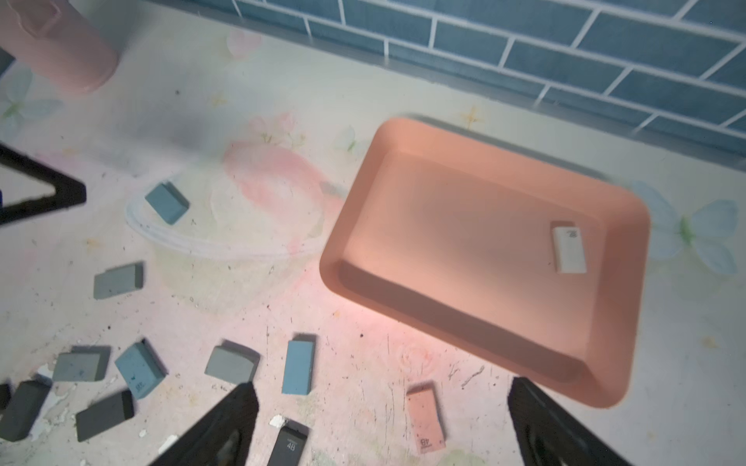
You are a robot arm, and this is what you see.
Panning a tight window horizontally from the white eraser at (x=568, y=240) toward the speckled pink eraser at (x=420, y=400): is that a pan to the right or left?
Left
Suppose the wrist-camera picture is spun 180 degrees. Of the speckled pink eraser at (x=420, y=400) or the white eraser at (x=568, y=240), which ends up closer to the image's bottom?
The white eraser
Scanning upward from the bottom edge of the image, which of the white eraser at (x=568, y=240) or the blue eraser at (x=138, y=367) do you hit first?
The blue eraser
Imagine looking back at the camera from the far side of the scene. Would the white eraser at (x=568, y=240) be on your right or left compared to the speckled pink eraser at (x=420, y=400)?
Left
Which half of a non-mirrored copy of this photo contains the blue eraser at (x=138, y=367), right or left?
Left
